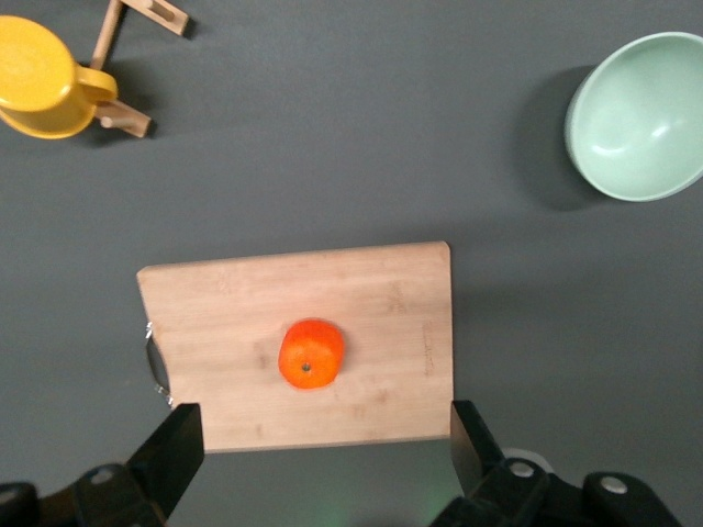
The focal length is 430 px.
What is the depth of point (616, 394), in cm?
50.3
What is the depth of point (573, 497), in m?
0.101
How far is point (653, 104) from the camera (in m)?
0.390
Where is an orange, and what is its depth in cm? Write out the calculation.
Pixel: (311, 356)
Edge pixels: (303, 387), (320, 319)
Apparent span = √((320 - 303)² + (387 - 319)²) = 70 px
True span ≈ 7.1 cm
Depth = focal length × true span / apparent span = 430 × 7.1 / 70 = 43.6 cm
